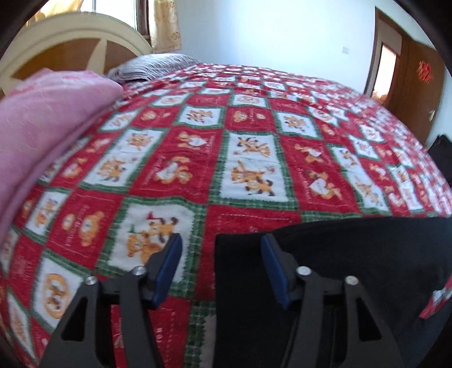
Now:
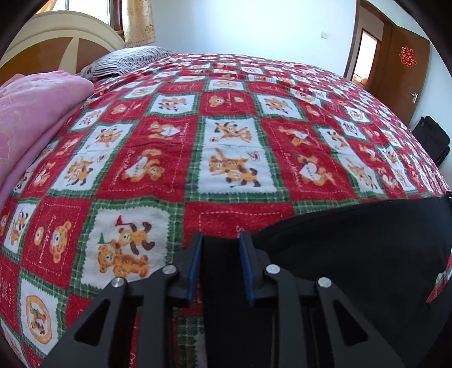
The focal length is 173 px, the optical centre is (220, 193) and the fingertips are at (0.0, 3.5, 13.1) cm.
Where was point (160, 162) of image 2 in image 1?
[189, 168]
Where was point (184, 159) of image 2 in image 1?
[210, 168]
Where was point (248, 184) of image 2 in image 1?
[264, 193]
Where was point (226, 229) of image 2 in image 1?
[241, 228]
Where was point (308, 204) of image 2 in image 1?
[314, 214]
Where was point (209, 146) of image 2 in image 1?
[232, 158]
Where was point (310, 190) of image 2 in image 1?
[318, 202]
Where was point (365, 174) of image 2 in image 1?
[371, 192]
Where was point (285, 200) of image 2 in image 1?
[294, 209]
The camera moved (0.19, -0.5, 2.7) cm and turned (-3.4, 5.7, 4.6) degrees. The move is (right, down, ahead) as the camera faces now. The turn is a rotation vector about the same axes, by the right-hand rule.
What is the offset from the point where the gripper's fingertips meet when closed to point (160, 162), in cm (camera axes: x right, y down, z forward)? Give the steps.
Same point in image 1: (189, 168)
Lens distortion: small
Without the rotation = (189, 168) rotated by (3.4, -5.7, -4.6) degrees = (168, 160)
Disparity in x = 168 - 160 = 8 px, too small to triangulate
Depth by eye ≈ 17.7 cm
Right of the camera ≈ -6.5 cm
Down from the camera ≈ -3.3 cm
Offset = (right, down, depth) - fingertips = (-6.5, -3.3, 17.7) - (0.0, 3.5, 13.1) = (-6.5, -6.8, 4.6) cm
Between the fingers? no
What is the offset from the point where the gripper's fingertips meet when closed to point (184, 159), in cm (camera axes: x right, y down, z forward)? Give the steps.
Same point in image 1: (210, 168)
Lens distortion: small
Without the rotation = (210, 168) rotated by (3.4, -5.7, -4.6) degrees = (190, 159)
Disparity in x = 190 - 184 = 6 px, too small to triangulate
Depth by eye ≈ 18.1 cm
Right of the camera = (x - centre x) × depth / focal length = (184 - 220) × 18.1 / 173 = -3.8 cm
Down from the camera = (y - centre y) × depth / focal length = (159 - 193) × 18.1 / 173 = -3.6 cm
Offset = (right, down, depth) - fingertips = (-3.8, -3.6, 18.1) - (0.0, 3.5, 13.1) = (-3.8, -7.1, 5.0) cm
Between the fingers? no
